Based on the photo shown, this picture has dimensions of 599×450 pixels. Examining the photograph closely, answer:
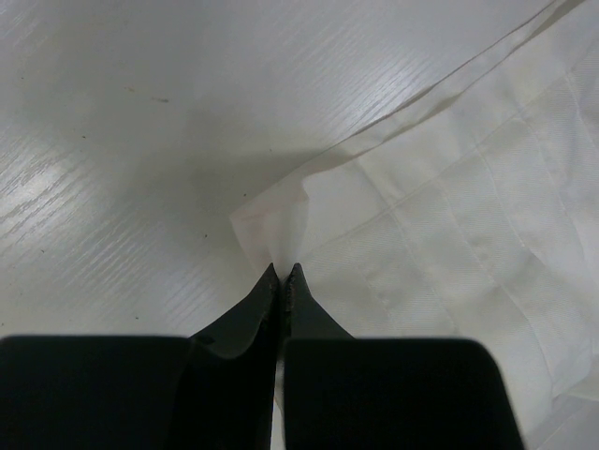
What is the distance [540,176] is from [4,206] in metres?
0.29

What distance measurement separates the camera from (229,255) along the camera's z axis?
0.631 feet

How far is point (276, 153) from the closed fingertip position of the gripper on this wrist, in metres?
0.06

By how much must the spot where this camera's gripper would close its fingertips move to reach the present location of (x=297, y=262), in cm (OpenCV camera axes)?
(0.5, 0.1, 4.9)

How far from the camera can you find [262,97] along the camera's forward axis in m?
0.17

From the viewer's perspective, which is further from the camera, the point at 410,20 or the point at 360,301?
the point at 360,301

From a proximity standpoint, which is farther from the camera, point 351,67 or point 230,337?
point 351,67

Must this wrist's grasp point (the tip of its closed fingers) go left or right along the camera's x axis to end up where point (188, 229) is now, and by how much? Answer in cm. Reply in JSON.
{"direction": "left", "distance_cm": 4.8}

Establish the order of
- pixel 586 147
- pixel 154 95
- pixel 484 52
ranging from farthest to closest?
pixel 586 147 > pixel 484 52 > pixel 154 95

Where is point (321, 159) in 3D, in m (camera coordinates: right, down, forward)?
(0.011, -0.036, 0.191)

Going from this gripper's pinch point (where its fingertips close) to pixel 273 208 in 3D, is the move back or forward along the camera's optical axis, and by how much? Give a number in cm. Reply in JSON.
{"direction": "forward", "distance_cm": 4.0}

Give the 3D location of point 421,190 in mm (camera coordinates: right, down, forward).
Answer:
(74, -23, 222)

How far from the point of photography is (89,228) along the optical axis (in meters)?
0.16

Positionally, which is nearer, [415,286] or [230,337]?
[230,337]

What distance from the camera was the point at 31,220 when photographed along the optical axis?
0.494 feet

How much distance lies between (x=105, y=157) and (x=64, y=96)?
0.087 feet

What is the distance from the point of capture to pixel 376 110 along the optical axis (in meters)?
0.19

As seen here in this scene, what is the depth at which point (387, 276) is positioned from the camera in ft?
0.72

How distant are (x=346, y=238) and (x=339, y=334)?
127 mm

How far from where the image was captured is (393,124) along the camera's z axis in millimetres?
199

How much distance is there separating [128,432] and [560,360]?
0.34 m

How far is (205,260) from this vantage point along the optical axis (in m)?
0.19

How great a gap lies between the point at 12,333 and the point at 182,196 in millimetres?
98

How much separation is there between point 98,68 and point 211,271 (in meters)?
0.10

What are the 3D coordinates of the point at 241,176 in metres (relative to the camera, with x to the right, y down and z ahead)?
(-0.028, -0.025, 0.179)

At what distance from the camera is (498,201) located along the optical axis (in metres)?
0.24

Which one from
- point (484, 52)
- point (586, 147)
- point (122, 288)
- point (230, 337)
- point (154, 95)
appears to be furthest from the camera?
point (586, 147)
